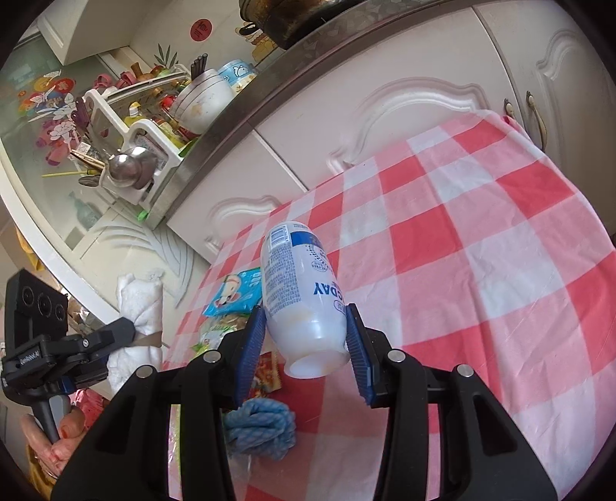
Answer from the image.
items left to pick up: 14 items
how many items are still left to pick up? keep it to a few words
14 items
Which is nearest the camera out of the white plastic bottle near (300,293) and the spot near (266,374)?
The white plastic bottle
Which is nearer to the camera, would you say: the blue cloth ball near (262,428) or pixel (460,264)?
The blue cloth ball near (262,428)
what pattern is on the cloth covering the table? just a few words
red and white checks
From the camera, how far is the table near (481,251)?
4.9in
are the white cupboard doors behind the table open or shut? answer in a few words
they're shut
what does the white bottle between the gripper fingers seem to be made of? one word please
plastic
